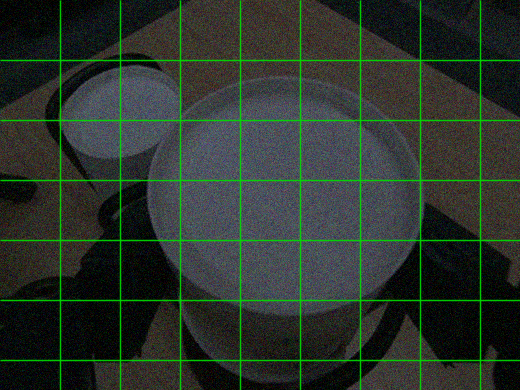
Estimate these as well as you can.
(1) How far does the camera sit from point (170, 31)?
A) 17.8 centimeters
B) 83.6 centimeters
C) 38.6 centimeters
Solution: C) 38.6 centimeters
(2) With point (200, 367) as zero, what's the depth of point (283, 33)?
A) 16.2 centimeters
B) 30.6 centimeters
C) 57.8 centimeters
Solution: A) 16.2 centimeters
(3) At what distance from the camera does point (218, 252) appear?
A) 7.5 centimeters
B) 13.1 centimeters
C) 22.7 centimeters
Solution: A) 7.5 centimeters
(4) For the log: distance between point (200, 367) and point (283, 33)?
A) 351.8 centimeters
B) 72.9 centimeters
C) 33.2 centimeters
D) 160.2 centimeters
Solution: C) 33.2 centimeters
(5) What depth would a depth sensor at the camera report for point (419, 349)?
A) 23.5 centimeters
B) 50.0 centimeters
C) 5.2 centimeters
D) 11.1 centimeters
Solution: A) 23.5 centimeters
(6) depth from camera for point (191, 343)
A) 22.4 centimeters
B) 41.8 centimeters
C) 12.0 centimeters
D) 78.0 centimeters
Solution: A) 22.4 centimeters
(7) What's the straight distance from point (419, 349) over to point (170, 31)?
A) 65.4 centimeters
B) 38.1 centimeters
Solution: B) 38.1 centimeters
